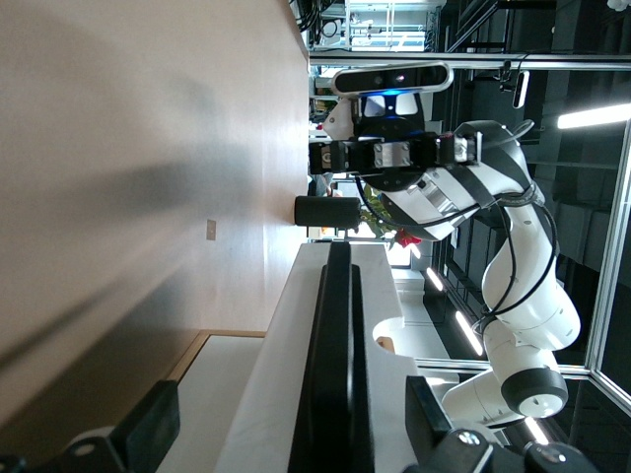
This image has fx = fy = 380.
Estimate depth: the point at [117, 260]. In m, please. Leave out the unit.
0.262
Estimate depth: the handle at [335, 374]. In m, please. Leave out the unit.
0.147
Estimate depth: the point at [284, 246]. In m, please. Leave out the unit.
1.016
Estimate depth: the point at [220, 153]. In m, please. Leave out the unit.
0.468
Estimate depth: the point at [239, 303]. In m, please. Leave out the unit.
0.579
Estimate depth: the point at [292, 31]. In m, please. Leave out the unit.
1.002
